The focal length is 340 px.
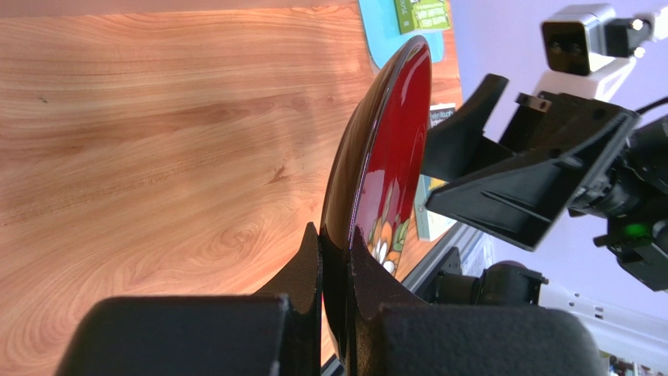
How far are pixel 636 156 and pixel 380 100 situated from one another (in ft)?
0.771

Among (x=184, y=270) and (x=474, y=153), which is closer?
(x=184, y=270)

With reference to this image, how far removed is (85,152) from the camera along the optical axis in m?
0.195

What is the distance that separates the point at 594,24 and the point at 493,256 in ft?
2.195

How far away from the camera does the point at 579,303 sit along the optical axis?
429 mm

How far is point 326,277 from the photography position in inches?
3.49

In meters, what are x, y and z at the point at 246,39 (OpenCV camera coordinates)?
(-0.077, -0.127, 0.282)

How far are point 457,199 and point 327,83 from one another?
20.9cm

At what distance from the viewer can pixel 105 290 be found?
0.201m

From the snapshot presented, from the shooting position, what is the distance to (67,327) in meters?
0.187

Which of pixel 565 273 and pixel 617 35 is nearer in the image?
pixel 617 35

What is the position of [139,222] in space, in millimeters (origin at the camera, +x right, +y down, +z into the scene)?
(-128, 20, 217)

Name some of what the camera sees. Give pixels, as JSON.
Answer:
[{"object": "plate", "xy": [389, 133]}]

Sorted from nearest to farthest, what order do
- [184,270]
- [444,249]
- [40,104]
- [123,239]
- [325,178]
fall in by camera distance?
[40,104], [123,239], [184,270], [325,178], [444,249]

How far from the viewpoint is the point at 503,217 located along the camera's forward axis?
22.2 cm

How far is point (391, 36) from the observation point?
18.21 inches

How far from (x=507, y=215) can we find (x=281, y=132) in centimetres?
19.8

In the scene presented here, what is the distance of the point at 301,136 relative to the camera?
330 millimetres
